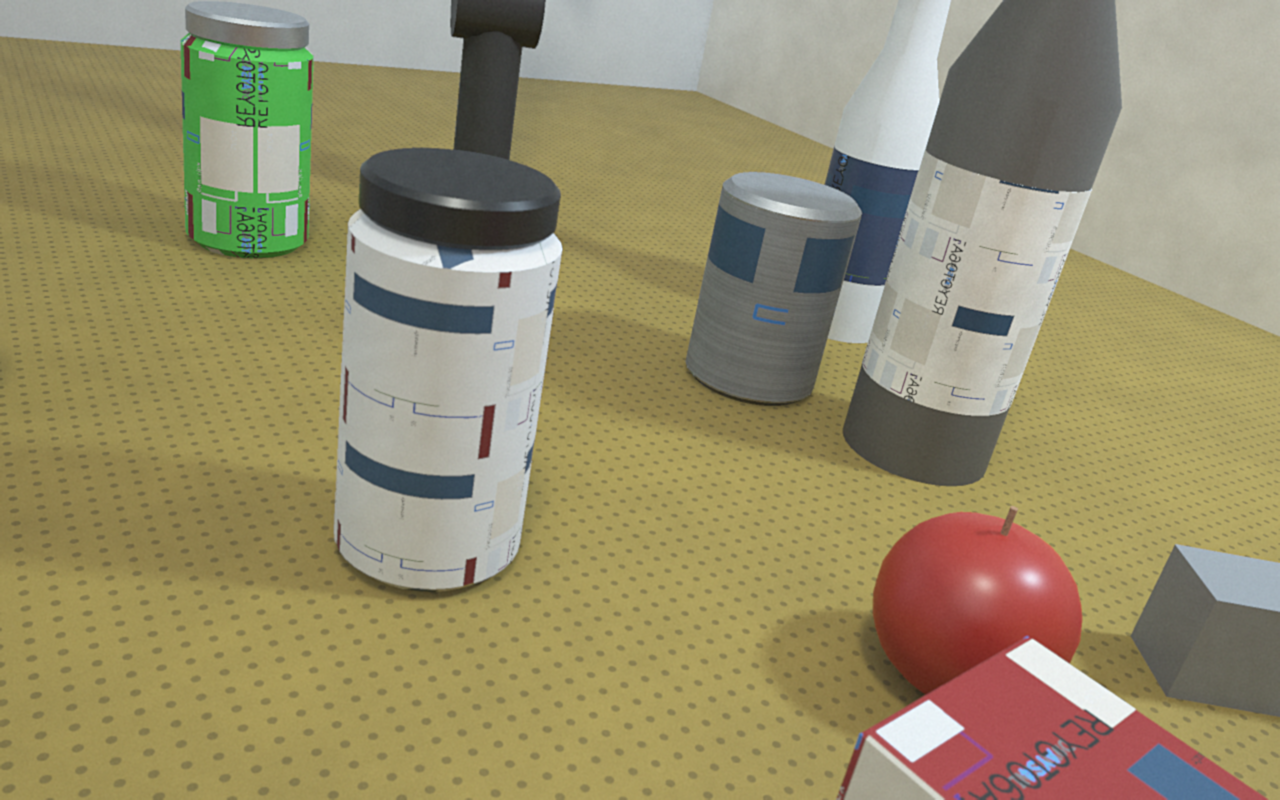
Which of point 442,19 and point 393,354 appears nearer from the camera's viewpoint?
point 393,354

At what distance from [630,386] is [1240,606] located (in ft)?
0.966

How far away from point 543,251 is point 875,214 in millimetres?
352

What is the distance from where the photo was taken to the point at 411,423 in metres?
0.321

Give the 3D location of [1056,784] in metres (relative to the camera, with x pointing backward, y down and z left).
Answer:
(-0.223, 0.085, -0.092)

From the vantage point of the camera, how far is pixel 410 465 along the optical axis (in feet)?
1.074

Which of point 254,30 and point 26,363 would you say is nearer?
point 26,363

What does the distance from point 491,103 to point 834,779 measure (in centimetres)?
53.8

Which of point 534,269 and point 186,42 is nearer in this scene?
point 534,269

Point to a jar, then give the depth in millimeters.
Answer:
(442, 363), 311 millimeters

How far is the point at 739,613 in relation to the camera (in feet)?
1.238

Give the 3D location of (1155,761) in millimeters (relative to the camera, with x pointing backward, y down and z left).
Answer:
(-235, 84, -120)

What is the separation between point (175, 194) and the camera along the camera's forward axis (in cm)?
68.6

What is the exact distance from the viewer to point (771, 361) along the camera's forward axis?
52.9 centimetres

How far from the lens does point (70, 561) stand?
0.339 metres

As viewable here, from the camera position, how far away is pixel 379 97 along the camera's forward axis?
107.2cm

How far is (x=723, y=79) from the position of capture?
56.28 inches

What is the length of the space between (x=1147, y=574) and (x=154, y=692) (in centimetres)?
40.4
